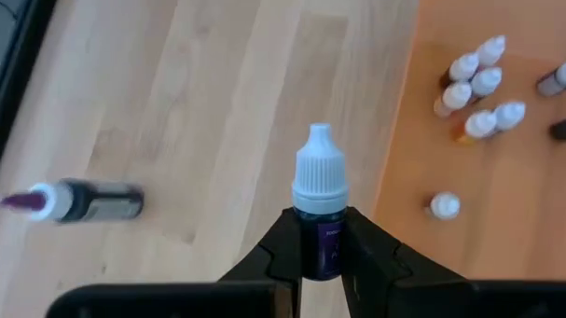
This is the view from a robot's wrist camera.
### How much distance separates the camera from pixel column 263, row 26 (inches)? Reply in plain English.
Pixel column 263, row 26 is at a depth of 12.1 inches.

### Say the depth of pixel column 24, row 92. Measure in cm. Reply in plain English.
Pixel column 24, row 92 is at a depth of 35.2 centimeters.

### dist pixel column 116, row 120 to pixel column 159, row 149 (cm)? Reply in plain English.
The direct distance between pixel column 116, row 120 and pixel column 159, row 149 works out to 6.3 centimeters.

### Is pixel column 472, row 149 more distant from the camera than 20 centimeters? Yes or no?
Yes.

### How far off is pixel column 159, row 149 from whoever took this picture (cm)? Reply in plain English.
The depth of pixel column 159, row 149 is 31.0 centimeters.

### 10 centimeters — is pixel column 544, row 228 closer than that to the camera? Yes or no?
No.

